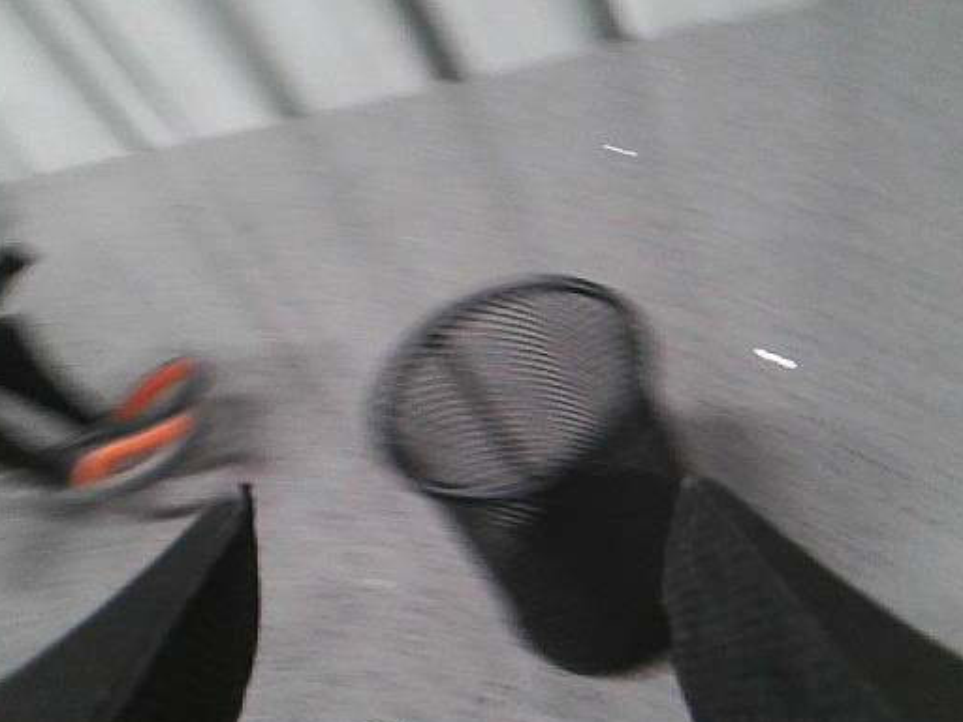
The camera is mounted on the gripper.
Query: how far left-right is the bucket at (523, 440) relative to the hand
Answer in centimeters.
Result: Something like 2.4 centimetres to the right.
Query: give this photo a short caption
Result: gripper reaching toward a mesh cup
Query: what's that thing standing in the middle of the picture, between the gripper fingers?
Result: it's a black mesh cup, like a pen holder.
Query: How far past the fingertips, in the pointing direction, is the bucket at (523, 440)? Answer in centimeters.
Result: 19.8 centimetres ahead.
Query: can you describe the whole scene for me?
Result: a blurry view looks down at a grey surface with an open-topped black mesh cup in the middle and two dark gripper fingers coming up from the bottom. at the left edge there's part of a black object with orange on its rounded end. a pale, ridged backdrop with dark vertical lines runs along the top left.
